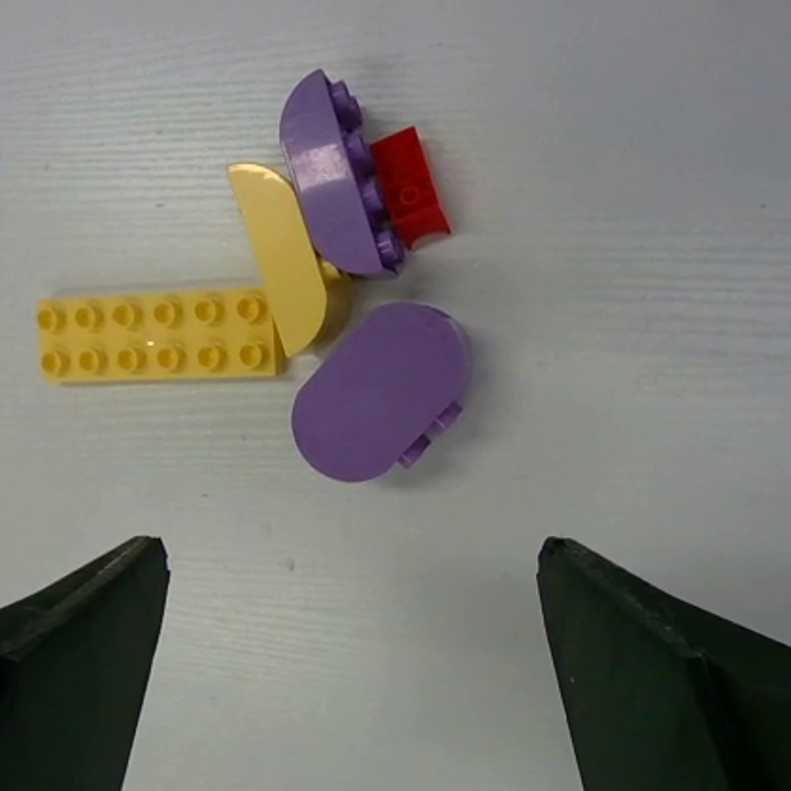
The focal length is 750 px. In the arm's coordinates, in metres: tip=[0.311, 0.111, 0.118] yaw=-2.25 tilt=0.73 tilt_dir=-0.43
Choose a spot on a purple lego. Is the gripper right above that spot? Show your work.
Purple lego: pixel (386, 391)
Going straight down, the gripper lands at: (427, 460)
Offset right in the image ≈ -0.009 m
Offset up in the image ≈ 0.027 m
Image right, in the arm's axes = (cos(yaw), sin(yaw)) = (cos(-2.25), sin(-2.25)) = (-0.628, -0.778)
Image up, in the arm's axes = (-sin(yaw), cos(yaw)) = (0.778, -0.628)
Move = offset right * image right + offset up * image up = -0.009 * (-0.628, -0.778) + 0.027 * (0.778, -0.628) = (0.027, -0.010) m
Target = tip + move = (0.311, 0.111) + (0.027, -0.010) = (0.338, 0.101) m
Distance to move = sqrt(0.027^2 + (-0.010)^2) = 0.029 m
Lined up (within 0.02 m)? 0.029 >= 0.02, so no
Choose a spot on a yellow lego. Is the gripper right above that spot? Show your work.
Yellow lego: pixel (189, 335)
Going straight down, the gripper lands at: (427, 460)
Offset right in the image ≈ -0.083 m
Offset up in the image ≈ 0.044 m
Image right, in the arm's axes = (cos(yaw), sin(yaw)) = (cos(-2.25), sin(-2.25)) = (-0.628, -0.778)
Image up, in the arm's axes = (-sin(yaw), cos(yaw)) = (0.778, -0.628)
Move = offset right * image right + offset up * image up = -0.083 * (-0.628, -0.778) + 0.044 * (0.778, -0.628) = (0.086, 0.037) m
Target = tip + move = (0.311, 0.111) + (0.086, 0.037) = (0.397, 0.148) m
Distance to move = sqrt(0.086^2 + 0.037^2) = 0.094 m
Lined up (within 0.02 m)? 0.094 >= 0.02, so no
